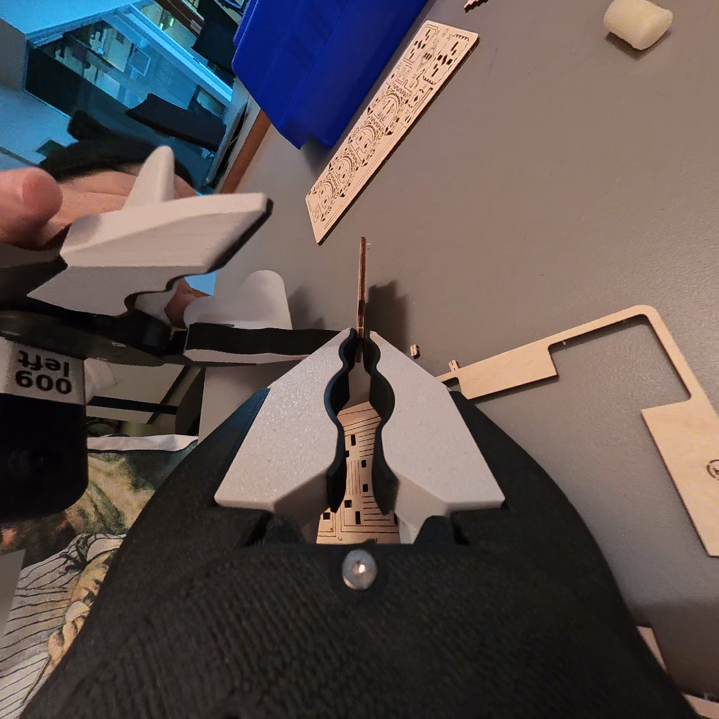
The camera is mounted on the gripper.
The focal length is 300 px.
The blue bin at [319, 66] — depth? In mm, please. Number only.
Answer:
255
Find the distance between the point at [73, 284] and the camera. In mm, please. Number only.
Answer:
103
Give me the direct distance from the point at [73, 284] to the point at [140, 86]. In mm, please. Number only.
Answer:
6310
